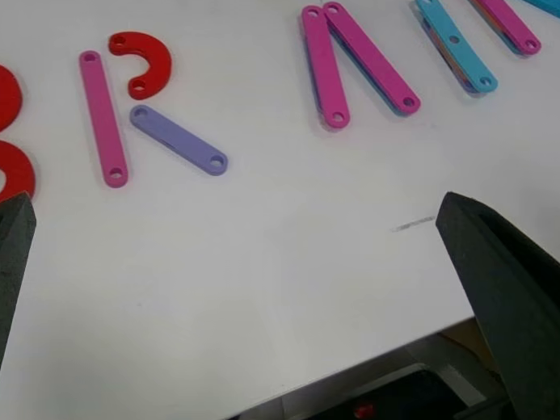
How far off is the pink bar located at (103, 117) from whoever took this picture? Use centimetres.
38.4 cm.
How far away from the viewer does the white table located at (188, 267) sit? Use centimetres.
35.0 cm.
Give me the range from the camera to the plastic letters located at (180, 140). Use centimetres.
38.7 cm.
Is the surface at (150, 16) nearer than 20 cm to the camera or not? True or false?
False.
